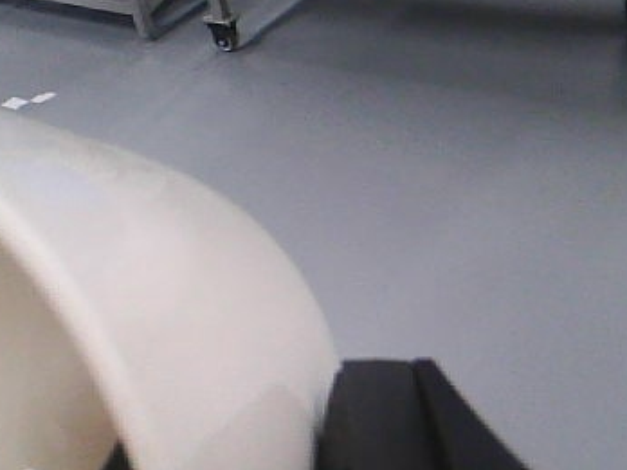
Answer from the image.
<question>Which object, point (480, 96) or point (263, 42), has more distance to the camera? Answer in a sentence.</question>
<answer>It would be point (263, 42).</answer>
<question>Which object, point (572, 355) or point (536, 218), has more distance to the camera? Answer in a sentence.</question>
<answer>It would be point (536, 218).</answer>
<question>Which object, point (119, 469) or point (368, 116), has more distance to the camera? Answer in a sentence.</question>
<answer>It would be point (368, 116).</answer>
<question>Quick one: depth of point (399, 103)? Answer in a sentence.</question>
<answer>I'd say 209 cm.</answer>
<question>dist point (263, 42) to point (119, 469)? Tell me briefly.</question>
<answer>About 242 cm apart.</answer>
<question>How long would a straight line from point (572, 355) to point (480, 96) be? Answer in a sentence.</question>
<answer>It's about 81 cm.</answer>
